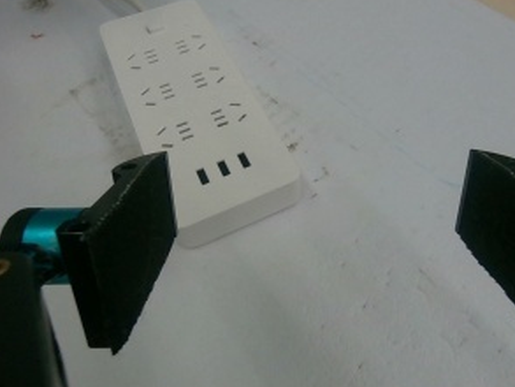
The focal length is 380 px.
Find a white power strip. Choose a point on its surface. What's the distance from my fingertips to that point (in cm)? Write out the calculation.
Where the fingertips would meet: pixel (316, 217), depth ≈ 11.2 cm
White power strip: pixel (199, 118), depth ≈ 26.2 cm
Ahead = object depth − fingertip depth = 26.2 − 11.2 = 15.0 cm
Right of the fingertips ≈ -6.8 cm
Down from the fingertips ≈ -5.9 cm
Distance = √(ahead² + right² + down²) = √(15.0² + (-6.8)² + (-5.9)²) = 17.5 cm
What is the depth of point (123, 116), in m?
0.304
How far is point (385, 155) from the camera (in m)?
0.281
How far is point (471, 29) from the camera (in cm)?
35.4
